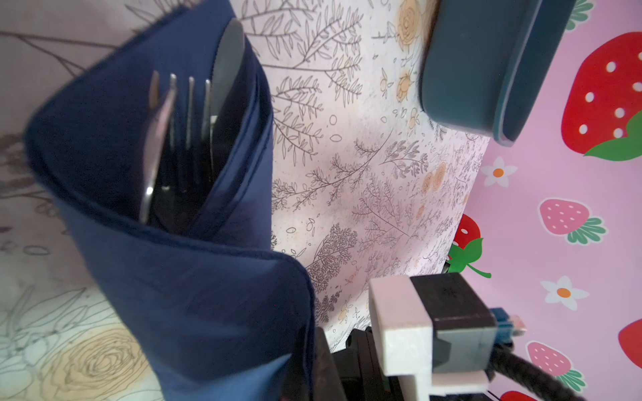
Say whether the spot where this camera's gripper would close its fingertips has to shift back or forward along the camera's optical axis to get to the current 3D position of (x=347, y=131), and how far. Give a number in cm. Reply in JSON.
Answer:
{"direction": "forward", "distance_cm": 5.9}

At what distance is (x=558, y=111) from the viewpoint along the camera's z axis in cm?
42.5

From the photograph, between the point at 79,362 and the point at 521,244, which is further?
the point at 521,244

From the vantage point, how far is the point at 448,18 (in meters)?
0.167

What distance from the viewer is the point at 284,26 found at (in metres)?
0.101

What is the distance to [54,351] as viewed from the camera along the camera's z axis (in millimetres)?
82

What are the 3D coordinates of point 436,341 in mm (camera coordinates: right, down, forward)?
(50, 48, 89)

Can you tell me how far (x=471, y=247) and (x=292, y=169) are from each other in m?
0.603

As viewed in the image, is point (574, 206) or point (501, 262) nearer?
point (574, 206)

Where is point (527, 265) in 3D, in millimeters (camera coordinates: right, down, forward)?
(469, 109, 488)

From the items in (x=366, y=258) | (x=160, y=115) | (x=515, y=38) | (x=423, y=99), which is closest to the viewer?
(x=160, y=115)

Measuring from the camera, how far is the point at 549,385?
87 millimetres

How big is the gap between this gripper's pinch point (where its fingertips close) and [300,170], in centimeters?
8.4

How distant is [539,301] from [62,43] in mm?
732

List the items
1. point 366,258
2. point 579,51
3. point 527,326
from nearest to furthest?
point 366,258 < point 579,51 < point 527,326

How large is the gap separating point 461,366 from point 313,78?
145mm

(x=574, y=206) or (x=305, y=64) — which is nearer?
(x=305, y=64)

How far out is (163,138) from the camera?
7.3cm

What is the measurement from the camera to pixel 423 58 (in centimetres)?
18.7

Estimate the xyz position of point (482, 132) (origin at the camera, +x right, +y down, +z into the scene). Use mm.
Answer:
(139, -60, 183)

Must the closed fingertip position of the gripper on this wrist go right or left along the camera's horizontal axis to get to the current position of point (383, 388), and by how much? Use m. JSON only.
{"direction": "right", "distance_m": 0.045}

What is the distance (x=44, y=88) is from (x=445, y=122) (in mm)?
242

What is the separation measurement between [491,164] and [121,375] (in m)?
0.660

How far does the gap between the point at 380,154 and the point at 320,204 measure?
74mm

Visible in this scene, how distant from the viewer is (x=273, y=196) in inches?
5.03

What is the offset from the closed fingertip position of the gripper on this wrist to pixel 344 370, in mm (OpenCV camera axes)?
(22, 45, 50)

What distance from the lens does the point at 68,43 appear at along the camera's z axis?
62mm
